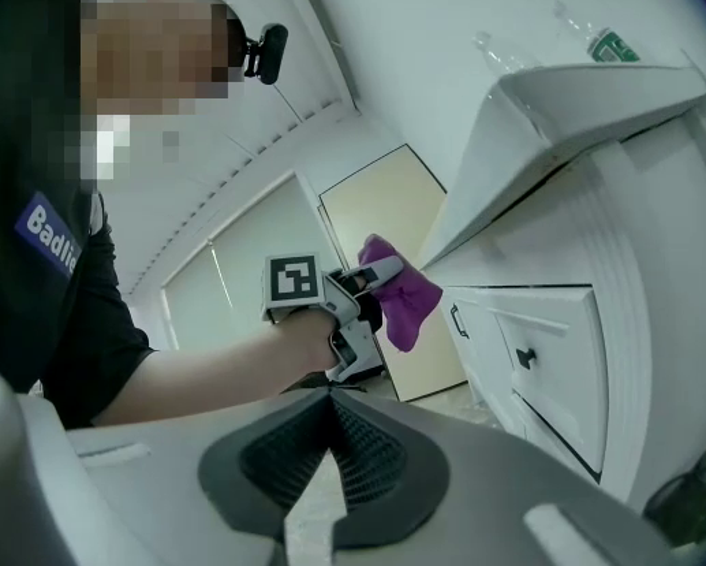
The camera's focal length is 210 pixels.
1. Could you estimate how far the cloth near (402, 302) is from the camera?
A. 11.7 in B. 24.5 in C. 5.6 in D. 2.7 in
A. 11.7 in
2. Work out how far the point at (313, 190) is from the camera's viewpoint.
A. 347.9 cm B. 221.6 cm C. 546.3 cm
B. 221.6 cm
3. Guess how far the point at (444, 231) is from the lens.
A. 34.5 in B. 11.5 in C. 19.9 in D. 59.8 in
B. 11.5 in
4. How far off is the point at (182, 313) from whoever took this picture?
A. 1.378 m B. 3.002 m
B. 3.002 m
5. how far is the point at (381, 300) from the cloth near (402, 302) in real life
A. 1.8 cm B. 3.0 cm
B. 3.0 cm
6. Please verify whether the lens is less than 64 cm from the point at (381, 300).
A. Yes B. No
A. Yes
